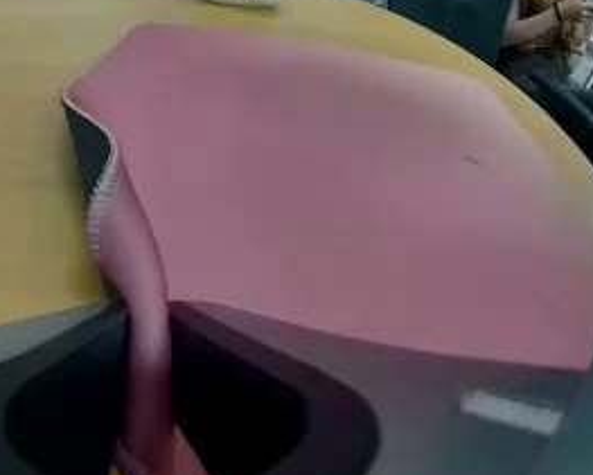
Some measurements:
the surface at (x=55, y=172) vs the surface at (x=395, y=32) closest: the surface at (x=55, y=172)
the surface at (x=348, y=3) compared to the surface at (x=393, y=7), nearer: the surface at (x=348, y=3)
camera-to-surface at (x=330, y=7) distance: 0.495 m
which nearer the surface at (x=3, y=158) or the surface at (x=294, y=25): the surface at (x=3, y=158)
